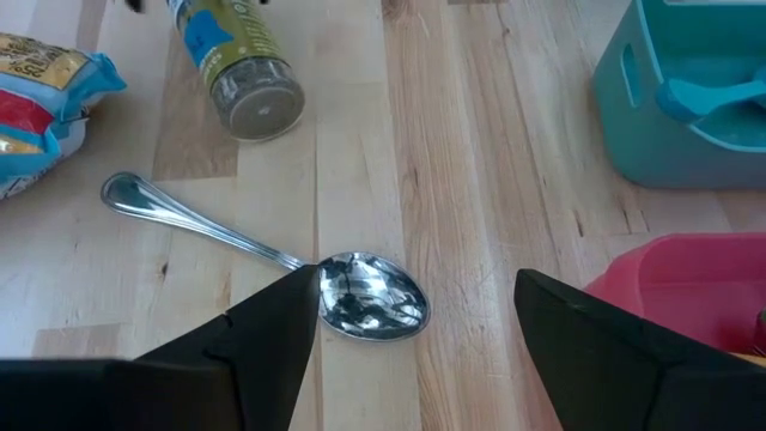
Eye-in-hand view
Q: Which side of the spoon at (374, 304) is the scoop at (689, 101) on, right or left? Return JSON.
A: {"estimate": "right"}
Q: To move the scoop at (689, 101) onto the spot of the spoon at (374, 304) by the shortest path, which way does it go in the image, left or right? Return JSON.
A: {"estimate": "left"}
